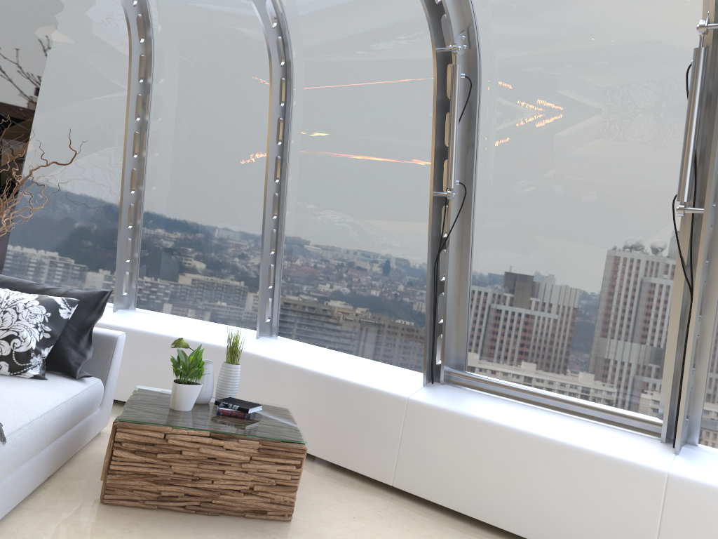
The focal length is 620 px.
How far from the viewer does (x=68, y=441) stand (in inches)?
132

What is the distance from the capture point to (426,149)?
168 inches

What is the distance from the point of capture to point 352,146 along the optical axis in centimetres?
464

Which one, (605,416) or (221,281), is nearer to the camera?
(605,416)

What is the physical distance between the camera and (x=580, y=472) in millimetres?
3372

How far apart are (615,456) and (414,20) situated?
114 inches

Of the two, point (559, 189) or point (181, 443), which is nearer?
point (181, 443)

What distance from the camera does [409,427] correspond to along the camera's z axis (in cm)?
399

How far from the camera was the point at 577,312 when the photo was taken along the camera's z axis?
12.5 ft

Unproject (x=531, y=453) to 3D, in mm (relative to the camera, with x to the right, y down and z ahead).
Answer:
(978, 1046, 3533)

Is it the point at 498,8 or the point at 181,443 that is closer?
the point at 181,443

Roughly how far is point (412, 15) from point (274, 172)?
171 centimetres

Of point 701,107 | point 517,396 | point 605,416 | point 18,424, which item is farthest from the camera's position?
point 517,396

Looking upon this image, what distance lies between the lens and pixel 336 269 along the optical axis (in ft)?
16.1

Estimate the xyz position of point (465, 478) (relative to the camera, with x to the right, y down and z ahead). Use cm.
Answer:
(64, 125, 373)

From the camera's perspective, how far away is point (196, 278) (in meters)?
5.39

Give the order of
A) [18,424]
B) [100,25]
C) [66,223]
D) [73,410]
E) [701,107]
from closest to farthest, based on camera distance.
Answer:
1. [18,424]
2. [701,107]
3. [73,410]
4. [100,25]
5. [66,223]

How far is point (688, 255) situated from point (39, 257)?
5.06m

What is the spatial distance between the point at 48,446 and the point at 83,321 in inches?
38.2

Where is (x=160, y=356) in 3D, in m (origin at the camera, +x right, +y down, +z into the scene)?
(-1.57, 0.69, 4.94)

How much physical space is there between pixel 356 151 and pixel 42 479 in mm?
2909

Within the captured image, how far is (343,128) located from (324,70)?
1.51 feet

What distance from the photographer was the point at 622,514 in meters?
3.23
